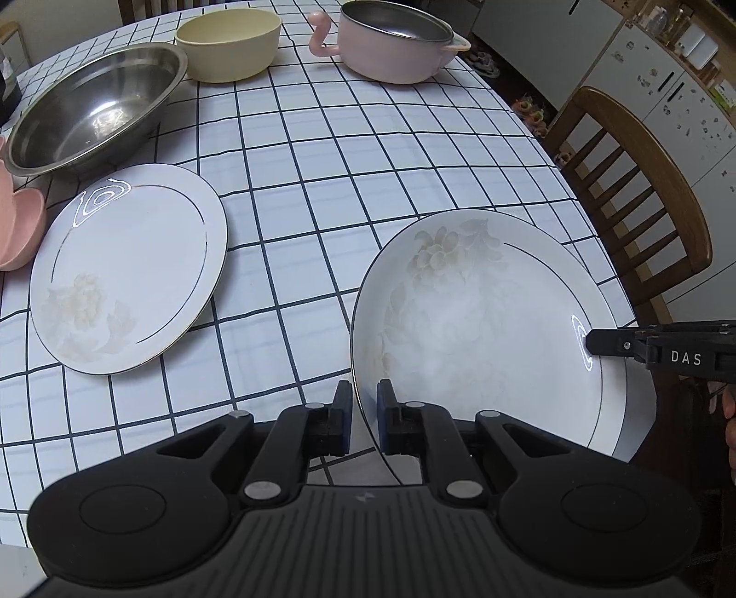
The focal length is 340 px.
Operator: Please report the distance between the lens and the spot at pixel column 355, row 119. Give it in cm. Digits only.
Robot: 28.7
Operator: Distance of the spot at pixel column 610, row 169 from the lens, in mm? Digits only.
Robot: 1406
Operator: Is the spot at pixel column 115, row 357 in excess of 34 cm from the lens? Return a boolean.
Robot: false
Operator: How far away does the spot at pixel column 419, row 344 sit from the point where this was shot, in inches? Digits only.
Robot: 8.1
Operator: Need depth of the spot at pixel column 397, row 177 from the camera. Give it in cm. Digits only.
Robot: 26.6
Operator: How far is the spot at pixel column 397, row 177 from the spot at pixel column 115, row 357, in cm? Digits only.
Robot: 24.3
